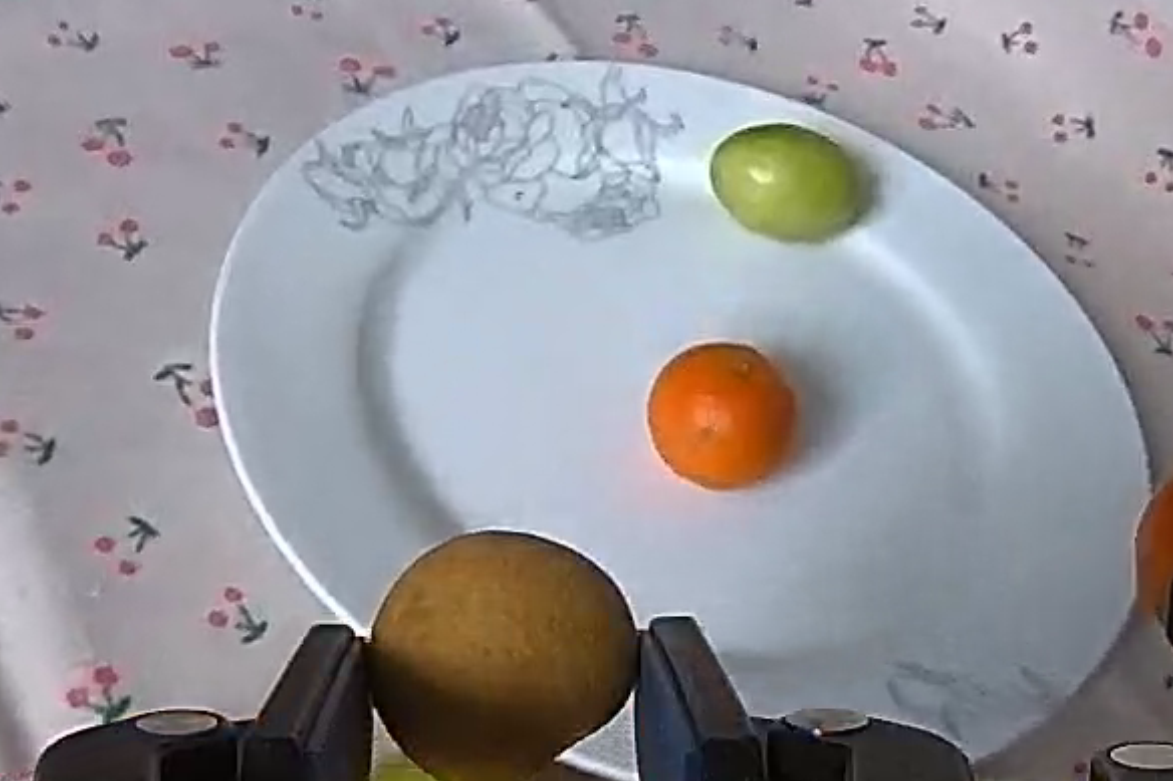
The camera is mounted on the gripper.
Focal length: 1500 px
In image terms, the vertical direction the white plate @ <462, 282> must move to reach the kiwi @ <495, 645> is down.
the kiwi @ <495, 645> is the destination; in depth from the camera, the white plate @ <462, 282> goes closer
